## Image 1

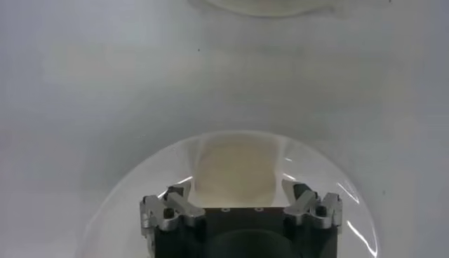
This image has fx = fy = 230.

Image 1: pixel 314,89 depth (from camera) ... 25 centimeters
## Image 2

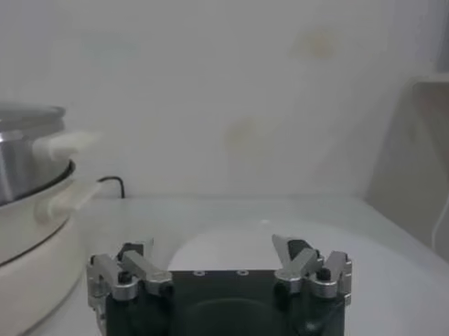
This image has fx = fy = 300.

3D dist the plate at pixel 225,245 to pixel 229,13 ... 42 centimeters
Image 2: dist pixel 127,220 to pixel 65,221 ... 21 centimeters
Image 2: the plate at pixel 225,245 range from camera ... 45 centimeters
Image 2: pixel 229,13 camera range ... 57 centimeters
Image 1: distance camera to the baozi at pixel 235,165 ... 24 centimeters
